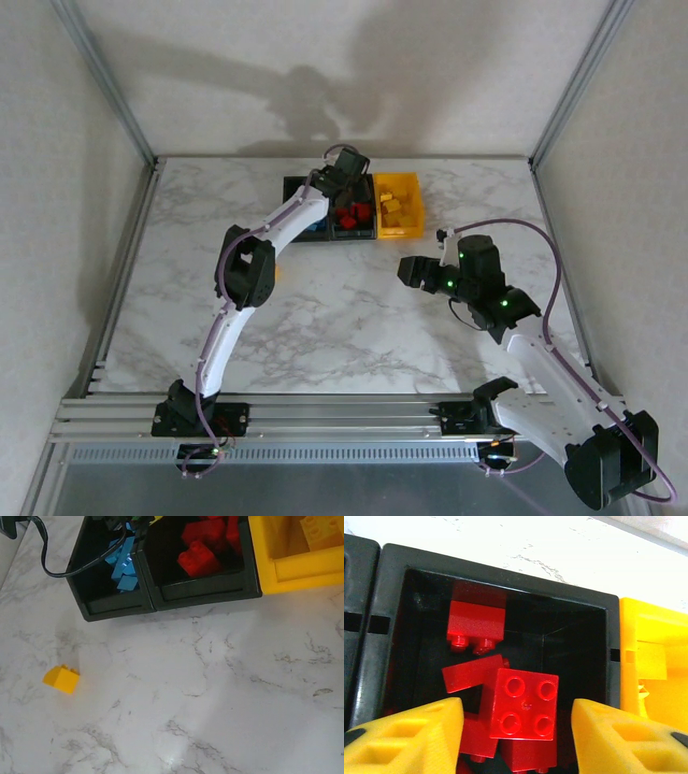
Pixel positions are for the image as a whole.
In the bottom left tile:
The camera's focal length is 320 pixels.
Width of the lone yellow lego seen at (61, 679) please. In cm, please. 4.0 cm.
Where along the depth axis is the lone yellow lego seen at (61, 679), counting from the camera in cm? 41.7 cm.
